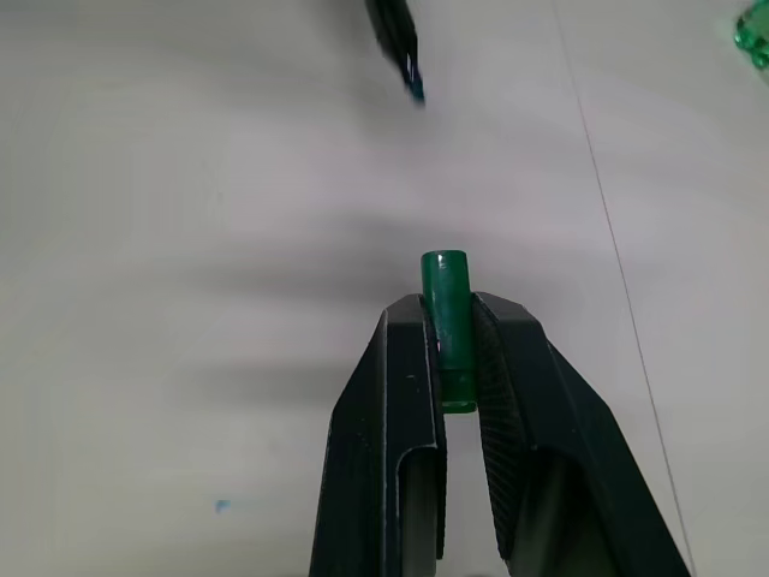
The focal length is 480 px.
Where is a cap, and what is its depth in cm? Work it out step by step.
Pixel: (446, 299)
Opposite edges: (444, 250), (457, 413)
Size in pixels = sqrt((457 - 444)**2 + (413 - 250)**2) = 164 px
True size ~ 3.4 cm
Distance from the camera = focal length * true size / size in pixels = 480 * 3.4 / 164 = 10.0 cm
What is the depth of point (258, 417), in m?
0.155
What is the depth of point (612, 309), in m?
0.252
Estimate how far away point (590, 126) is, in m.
0.307
